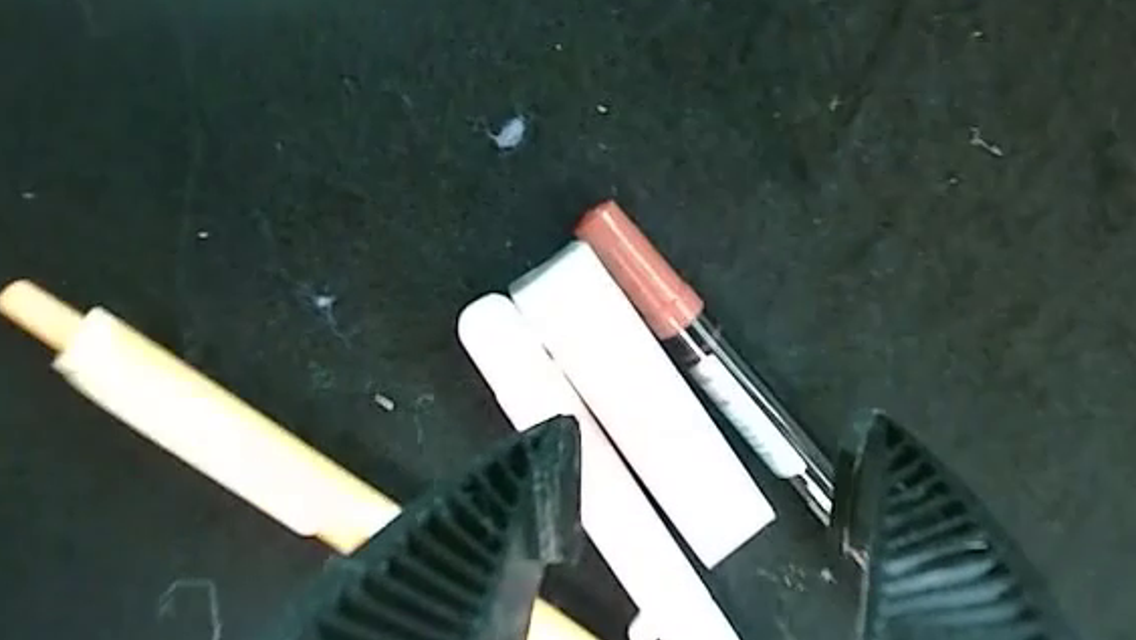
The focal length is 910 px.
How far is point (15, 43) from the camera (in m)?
0.15
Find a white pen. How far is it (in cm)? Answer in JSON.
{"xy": [628, 531], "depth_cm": 17.2}
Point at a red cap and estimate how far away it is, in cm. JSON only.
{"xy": [644, 261], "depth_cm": 17.2}
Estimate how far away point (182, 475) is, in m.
0.16
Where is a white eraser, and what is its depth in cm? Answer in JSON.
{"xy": [638, 410], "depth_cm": 17.1}
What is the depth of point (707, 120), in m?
0.18
